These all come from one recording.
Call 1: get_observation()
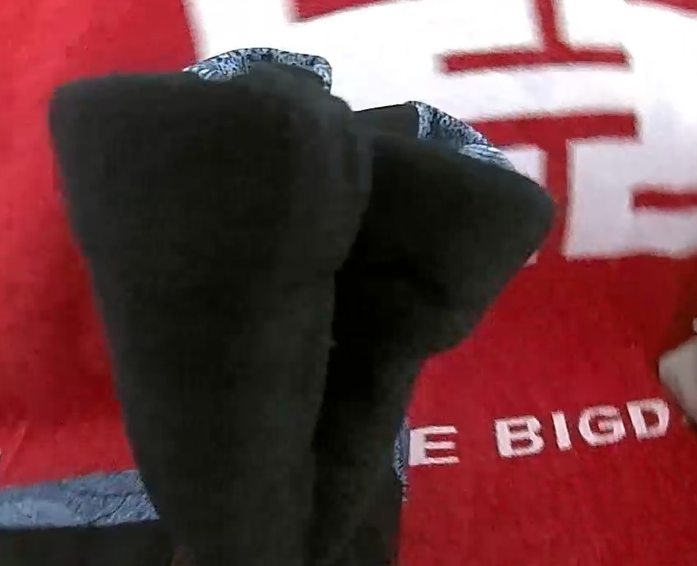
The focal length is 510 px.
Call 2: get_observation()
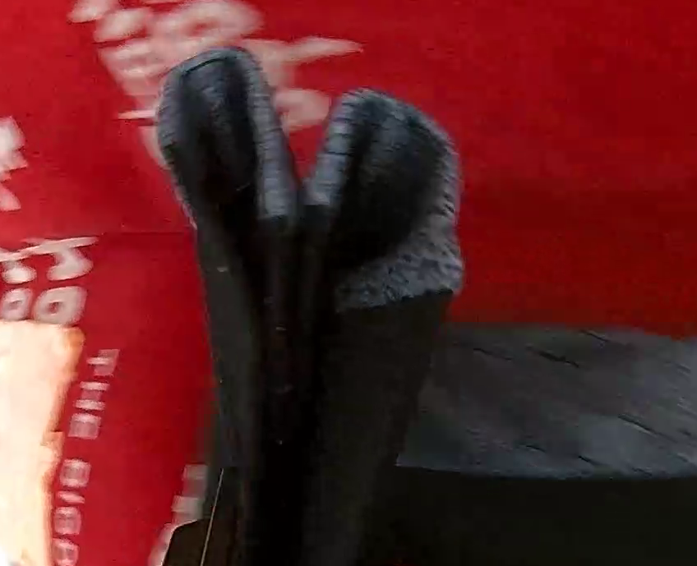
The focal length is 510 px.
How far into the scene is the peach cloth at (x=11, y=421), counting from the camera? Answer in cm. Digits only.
57.3
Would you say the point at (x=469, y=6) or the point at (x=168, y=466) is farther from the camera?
point at (x=168, y=466)
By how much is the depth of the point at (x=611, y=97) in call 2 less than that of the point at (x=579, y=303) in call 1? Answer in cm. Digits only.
10.1
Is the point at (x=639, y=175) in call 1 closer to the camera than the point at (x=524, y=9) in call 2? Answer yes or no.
no
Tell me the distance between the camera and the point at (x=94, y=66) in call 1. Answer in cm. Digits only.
21.4
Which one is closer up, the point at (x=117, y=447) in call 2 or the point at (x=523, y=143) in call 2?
point at (x=523, y=143) in call 2
